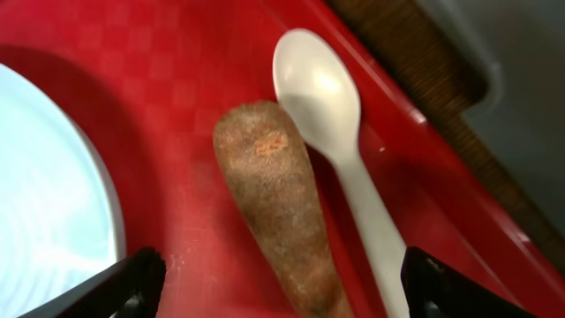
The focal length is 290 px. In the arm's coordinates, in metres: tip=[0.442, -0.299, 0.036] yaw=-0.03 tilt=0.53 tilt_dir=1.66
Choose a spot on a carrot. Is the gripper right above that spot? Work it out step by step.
Carrot: at (278, 203)
Where the gripper would land: (282, 252)
Gap right in the image ≈ -0.002 m
Gap up in the image ≈ 0.018 m
Image right, in the arm's axes = (cos(yaw), sin(yaw)) = (cos(-0.03), sin(-0.03)) = (1.000, -0.030)
Image up, in the arm's axes = (-sin(yaw), cos(yaw)) = (0.030, 1.000)
Move = gap right × image right + gap up × image up = -0.002 × (1.000, -0.030) + 0.018 × (0.030, 1.000) = (-0.001, 0.018) m
New position = tip + move = (0.442, -0.299) + (-0.001, 0.018) = (0.441, -0.281) m
Distance to move = √((-0.001)² + 0.018²) = 0.018 m
Lined up (within 0.02 m)? 0.018 < 0.02, so yes
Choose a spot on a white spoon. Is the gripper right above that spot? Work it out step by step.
White spoon: at (327, 97)
Where the gripper would land: (282, 252)
Gap right in the image ≈ 0.018 m
Gap up in the image ≈ 0.063 m
Image right, in the arm's axes = (cos(yaw), sin(yaw)) = (cos(-0.03), sin(-0.03)) = (1.000, -0.030)
Image up, in the arm's axes = (-sin(yaw), cos(yaw)) = (0.030, 1.000)
Move = gap right × image right + gap up × image up = 0.018 × (1.000, -0.030) + 0.063 × (0.030, 1.000) = (0.020, 0.062) m
New position = tip + move = (0.442, -0.299) + (0.020, 0.062) = (0.462, -0.237) m
Distance to move = √(0.020² + 0.062²) = 0.065 m
Lined up (within 0.02 m)? 0.065 ≥ 0.02, so no
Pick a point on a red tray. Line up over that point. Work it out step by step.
Red tray: at (132, 71)
Where the gripper would land: (282, 252)
Gap right in the image ≈ -0.076 m
Gap up in the image ≈ 0.079 m
Image right, in the arm's axes = (cos(yaw), sin(yaw)) = (cos(-0.03), sin(-0.03)) = (1.000, -0.030)
Image up, in the arm's axes = (-sin(yaw), cos(yaw)) = (0.030, 1.000)
Move = gap right × image right + gap up × image up = -0.076 × (1.000, -0.030) + 0.079 × (0.030, 1.000) = (-0.074, 0.081) m
New position = tip + move = (0.442, -0.299) + (-0.074, 0.081) = (0.368, -0.218) m
Distance to move = √((-0.074)² + 0.081²) = 0.110 m
Lined up before the move (within 0.02 m)? 0.110 ≥ 0.02, so no
